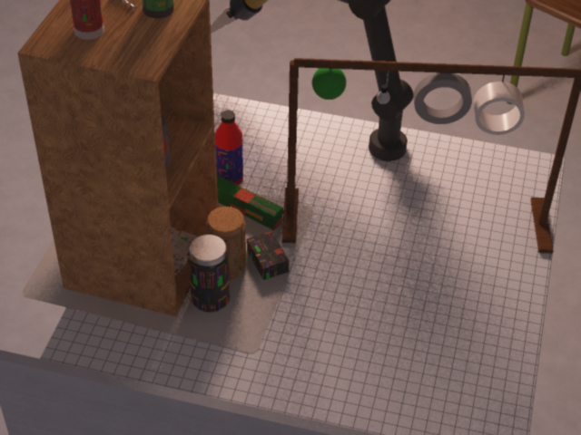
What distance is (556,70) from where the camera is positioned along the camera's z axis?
213.3 cm

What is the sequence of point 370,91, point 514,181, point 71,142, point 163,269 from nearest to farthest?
point 71,142, point 163,269, point 514,181, point 370,91

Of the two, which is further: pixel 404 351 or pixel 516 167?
pixel 516 167

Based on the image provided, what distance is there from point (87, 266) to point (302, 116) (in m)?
0.716

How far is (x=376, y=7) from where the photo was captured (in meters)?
2.324

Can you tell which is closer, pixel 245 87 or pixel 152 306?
pixel 152 306

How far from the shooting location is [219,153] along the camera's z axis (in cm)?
244.8

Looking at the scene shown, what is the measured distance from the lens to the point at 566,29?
440.4 centimetres

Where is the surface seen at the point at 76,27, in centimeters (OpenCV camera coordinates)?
(-35.7, -31.8, 188.7)

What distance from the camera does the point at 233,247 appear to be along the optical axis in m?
2.248

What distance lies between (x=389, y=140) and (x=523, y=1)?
221.4cm

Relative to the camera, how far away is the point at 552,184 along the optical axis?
233.7 centimetres

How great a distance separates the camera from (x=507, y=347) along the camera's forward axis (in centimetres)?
221.0

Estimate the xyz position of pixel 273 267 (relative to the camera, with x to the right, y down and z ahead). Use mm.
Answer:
(-34, 103, 2306)

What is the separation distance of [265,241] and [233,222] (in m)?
0.134

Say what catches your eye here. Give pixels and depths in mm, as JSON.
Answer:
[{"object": "jar", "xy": [209, 273], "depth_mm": 2167}]

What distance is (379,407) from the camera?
210.7 centimetres

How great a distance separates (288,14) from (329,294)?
2.352 meters
